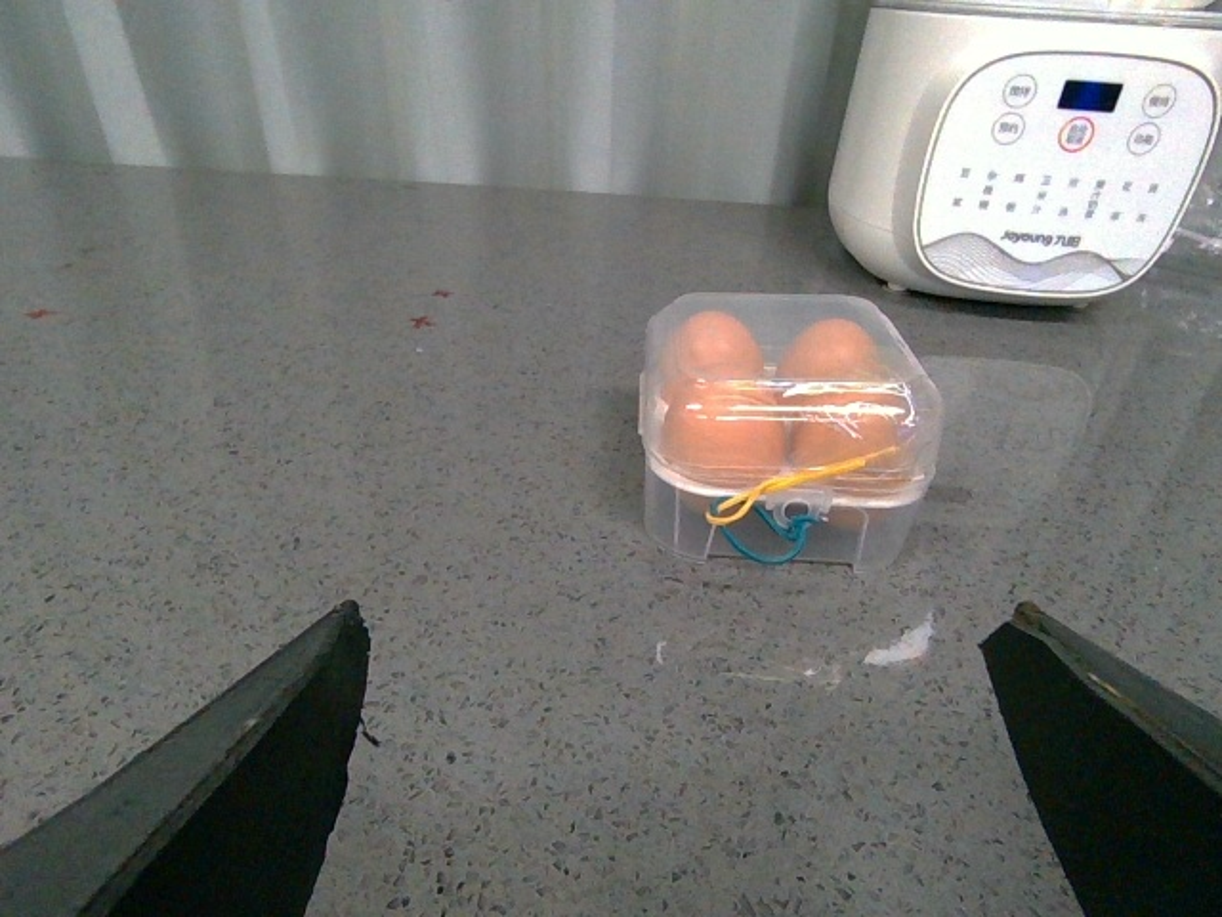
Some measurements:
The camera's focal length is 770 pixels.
The span of the brown egg at (722, 430) from edge to edge is forty millimetres.
From the viewpoint of this photo, the box at (791, 411) is two hundred forty-seven millimetres away.
